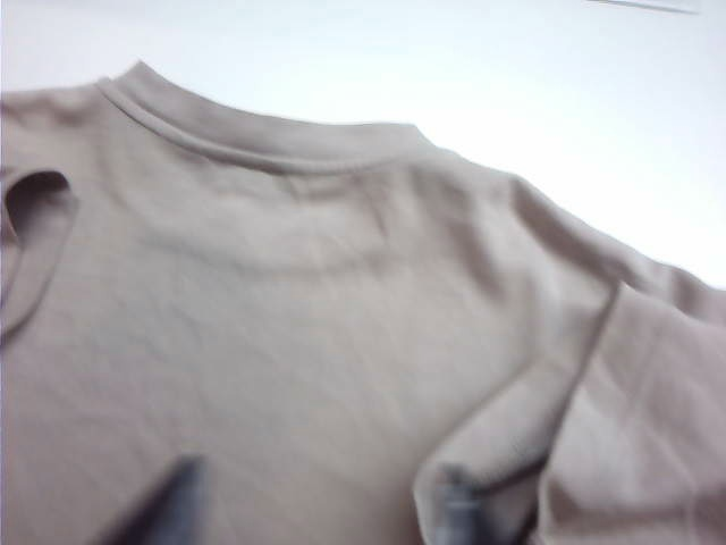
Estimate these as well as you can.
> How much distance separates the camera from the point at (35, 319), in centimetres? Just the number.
25.3
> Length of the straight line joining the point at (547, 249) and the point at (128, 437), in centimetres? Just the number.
21.5
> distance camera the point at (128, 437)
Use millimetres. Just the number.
231
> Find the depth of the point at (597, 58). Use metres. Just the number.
0.295
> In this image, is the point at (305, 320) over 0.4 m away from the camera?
no
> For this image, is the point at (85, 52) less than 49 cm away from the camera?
yes
